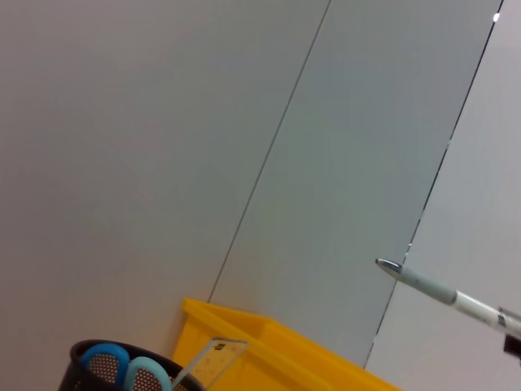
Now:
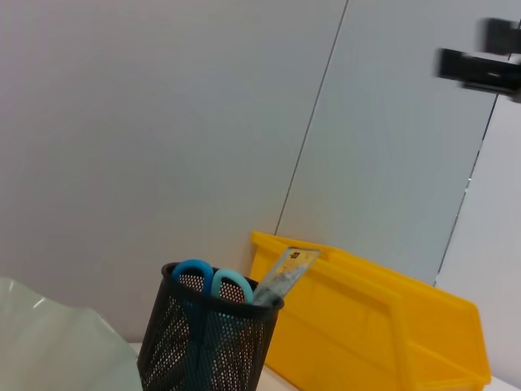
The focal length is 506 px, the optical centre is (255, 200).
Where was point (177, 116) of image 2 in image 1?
[115, 172]
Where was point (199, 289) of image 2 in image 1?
[112, 377]
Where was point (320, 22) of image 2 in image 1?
[274, 91]
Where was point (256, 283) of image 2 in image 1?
[178, 370]
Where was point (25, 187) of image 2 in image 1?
out of view
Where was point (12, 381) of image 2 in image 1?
out of view
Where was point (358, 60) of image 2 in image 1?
[309, 131]
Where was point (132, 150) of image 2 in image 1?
[59, 205]
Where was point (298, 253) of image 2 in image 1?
[223, 345]
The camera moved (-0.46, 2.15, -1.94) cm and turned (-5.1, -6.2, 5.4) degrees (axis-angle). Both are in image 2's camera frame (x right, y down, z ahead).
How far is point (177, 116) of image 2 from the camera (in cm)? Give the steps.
In image 1: (115, 172)
Lens distortion: small
Corrected for the turn = (115, 172) rotated by (5.1, 6.2, -5.4) degrees = (168, 138)
Shift in y = 138 − 116 = 22 px
Pixels from centre = 138 − 200 = -62 px
Depth = (focal length × move down − pixels from centre × move ahead) ÷ shift = (506 × 2.15 − (-62) × (-1.94)) ÷ 22 = (1087.9 − 120.28) ÷ 22 = 967.62 ÷ 22 = 44.0 cm
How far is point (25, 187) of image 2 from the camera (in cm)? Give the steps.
In image 1: out of view, so can't triangulate
Depth by eye ≈ 37.4 cm
